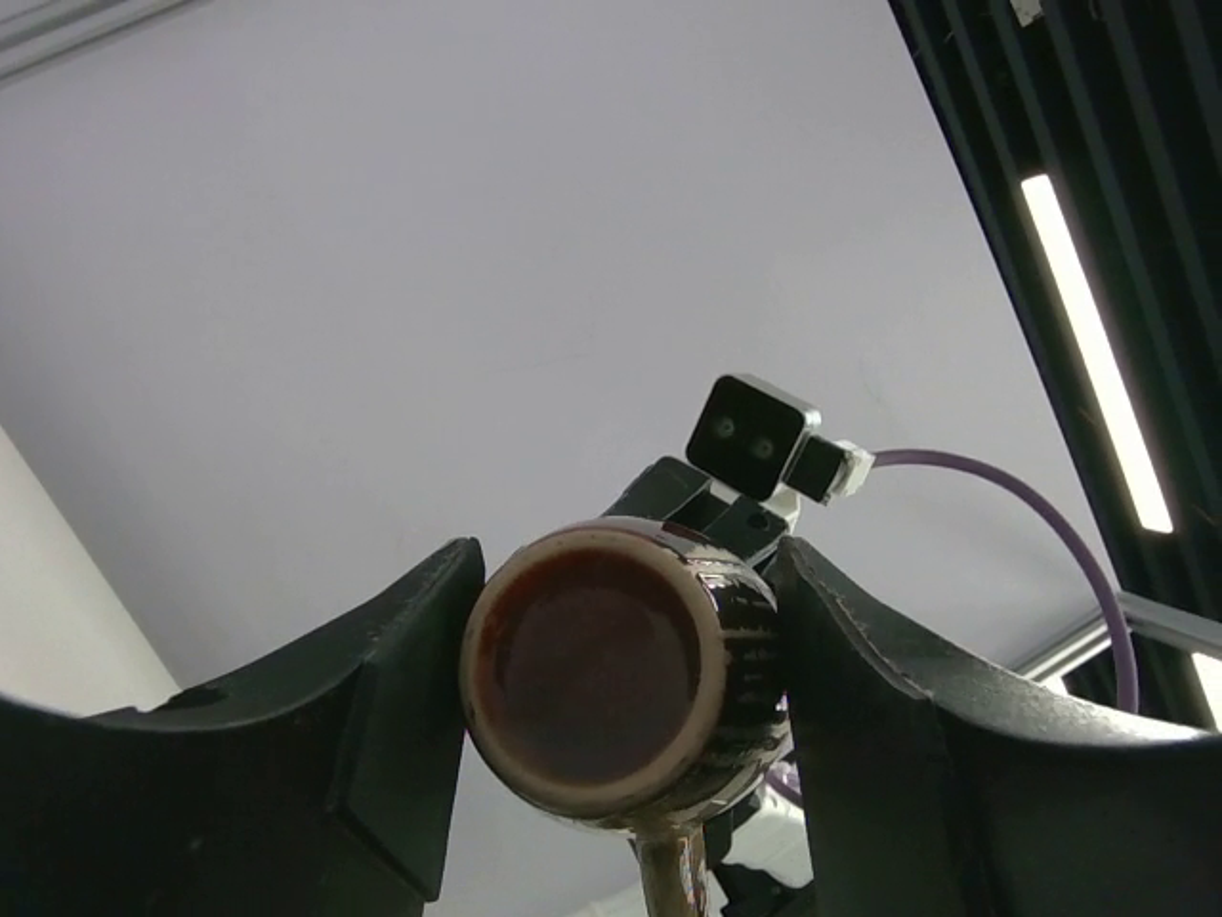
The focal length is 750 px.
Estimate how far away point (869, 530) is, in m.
0.83
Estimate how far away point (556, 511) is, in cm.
75.8
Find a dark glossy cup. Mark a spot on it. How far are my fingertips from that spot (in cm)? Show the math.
Where the fingertips would meet: pixel (625, 556), depth ≈ 14.9 cm
Dark glossy cup: pixel (621, 663), depth ≈ 11.3 cm
Ahead = object depth - fingertip depth = 11.3 - 14.9 = -3.6 cm
Right of the fingertips ≈ -0.1 cm
Down from the fingertips ≈ 1.2 cm
Straight-line distance = sqrt(ahead^2 + right^2 + down^2) = sqrt((-3.6)^2 + (-0.1)^2 + 1.2^2) = 3.8 cm
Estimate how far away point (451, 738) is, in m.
0.11
